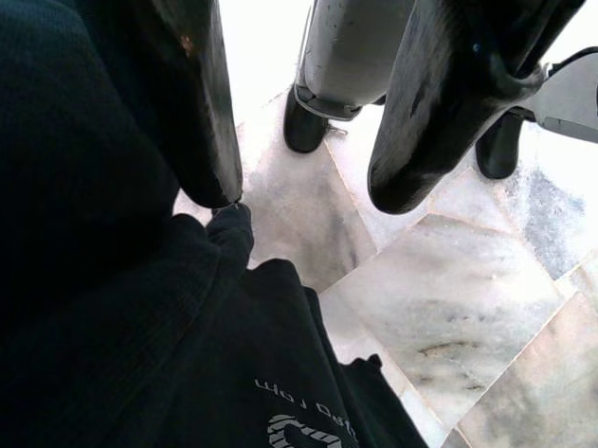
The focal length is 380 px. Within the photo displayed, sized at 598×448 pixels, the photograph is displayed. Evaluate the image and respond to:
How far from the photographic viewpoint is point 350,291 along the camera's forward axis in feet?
2.157

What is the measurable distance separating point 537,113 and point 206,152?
41.5cm

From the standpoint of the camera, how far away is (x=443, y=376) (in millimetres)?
683

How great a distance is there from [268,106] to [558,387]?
28.91 inches

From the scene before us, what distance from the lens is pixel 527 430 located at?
2.306 ft

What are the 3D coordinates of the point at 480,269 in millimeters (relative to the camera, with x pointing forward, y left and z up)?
(669, -322, -80)

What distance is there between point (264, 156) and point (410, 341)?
41.2cm

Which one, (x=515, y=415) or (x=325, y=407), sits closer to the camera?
(x=325, y=407)

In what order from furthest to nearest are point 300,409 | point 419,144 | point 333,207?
point 333,207
point 300,409
point 419,144

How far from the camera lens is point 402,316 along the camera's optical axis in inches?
26.30

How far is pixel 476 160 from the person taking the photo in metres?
0.652

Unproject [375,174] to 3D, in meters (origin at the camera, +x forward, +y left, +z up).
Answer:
(0.099, -0.020, 0.013)

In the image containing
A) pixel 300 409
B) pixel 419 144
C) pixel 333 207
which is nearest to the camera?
pixel 419 144

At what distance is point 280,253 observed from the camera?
643 mm

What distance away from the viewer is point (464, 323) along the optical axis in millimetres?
677

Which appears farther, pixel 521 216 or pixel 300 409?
pixel 521 216

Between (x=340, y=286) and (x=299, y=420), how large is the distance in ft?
1.330

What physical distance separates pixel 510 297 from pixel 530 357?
123 millimetres

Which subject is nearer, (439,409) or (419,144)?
(419,144)

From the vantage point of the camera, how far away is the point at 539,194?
66.3 centimetres

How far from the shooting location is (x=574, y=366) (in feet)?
2.289

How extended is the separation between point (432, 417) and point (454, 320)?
7.30 inches

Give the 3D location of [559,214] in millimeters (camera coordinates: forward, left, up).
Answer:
(669, -462, 17)
